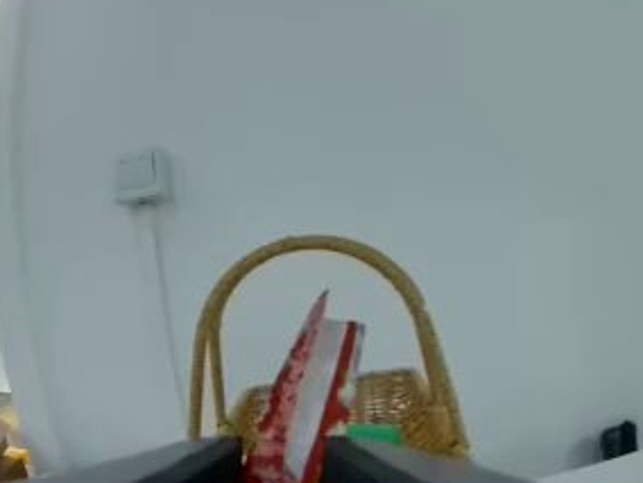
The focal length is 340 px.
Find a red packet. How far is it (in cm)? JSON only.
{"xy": [311, 400], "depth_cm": 11.7}
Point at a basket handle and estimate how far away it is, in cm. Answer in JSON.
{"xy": [209, 327], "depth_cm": 20.3}
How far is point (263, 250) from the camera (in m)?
0.199
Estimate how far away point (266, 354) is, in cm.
52.5
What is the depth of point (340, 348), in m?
0.126
